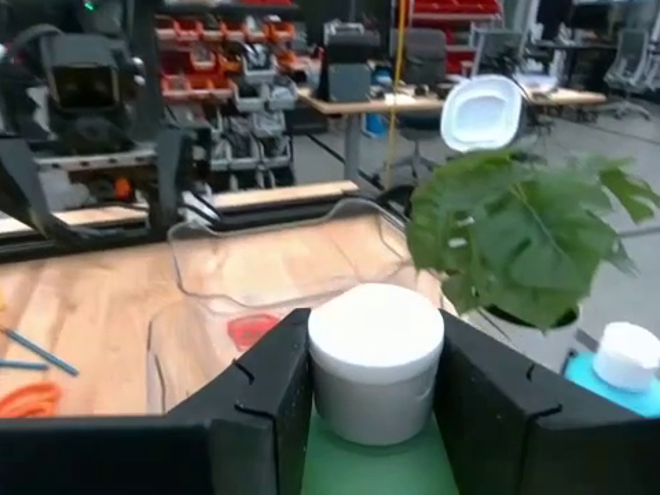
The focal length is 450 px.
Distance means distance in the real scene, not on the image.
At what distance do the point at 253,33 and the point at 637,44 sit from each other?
515.2 centimetres

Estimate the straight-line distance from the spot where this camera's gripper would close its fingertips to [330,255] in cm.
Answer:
55.6

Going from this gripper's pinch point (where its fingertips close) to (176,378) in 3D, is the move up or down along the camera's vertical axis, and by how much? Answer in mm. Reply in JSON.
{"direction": "down", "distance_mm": 110}

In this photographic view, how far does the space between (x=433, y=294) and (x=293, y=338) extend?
509 millimetres

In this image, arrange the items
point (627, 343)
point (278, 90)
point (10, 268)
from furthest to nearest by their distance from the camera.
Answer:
1. point (278, 90)
2. point (10, 268)
3. point (627, 343)

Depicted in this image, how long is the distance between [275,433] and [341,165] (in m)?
3.598

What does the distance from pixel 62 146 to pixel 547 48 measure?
18.779ft

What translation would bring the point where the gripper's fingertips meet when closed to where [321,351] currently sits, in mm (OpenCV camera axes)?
(-11, 0, -28)

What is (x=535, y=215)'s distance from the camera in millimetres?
315

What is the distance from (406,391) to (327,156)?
3.823m

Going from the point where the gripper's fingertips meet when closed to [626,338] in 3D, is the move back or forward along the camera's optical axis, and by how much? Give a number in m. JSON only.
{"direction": "forward", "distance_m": 0.124}

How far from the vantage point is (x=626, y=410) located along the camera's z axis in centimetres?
6.0

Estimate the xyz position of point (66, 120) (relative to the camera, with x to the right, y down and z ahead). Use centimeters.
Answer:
(-19.8, -9.6, 33.0)

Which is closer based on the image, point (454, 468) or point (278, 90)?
point (454, 468)

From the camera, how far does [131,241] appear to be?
680 mm

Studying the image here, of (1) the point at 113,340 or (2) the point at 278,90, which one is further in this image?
(2) the point at 278,90

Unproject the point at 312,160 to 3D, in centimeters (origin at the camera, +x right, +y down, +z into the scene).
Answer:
(-14.5, -72.8, 371.8)

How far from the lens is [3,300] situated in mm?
541

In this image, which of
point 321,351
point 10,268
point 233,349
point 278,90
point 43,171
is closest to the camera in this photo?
point 321,351

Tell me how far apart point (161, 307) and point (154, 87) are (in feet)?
1.087

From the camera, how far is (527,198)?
0.323 m

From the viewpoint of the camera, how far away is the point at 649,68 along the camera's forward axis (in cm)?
520.2

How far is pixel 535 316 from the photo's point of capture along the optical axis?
1.017ft

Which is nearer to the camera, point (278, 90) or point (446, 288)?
point (446, 288)

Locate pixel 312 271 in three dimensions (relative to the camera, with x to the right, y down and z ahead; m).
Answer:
(-0.024, 0.033, 0.619)

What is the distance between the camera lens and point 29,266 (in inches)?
24.62

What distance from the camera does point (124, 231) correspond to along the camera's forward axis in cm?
68.6
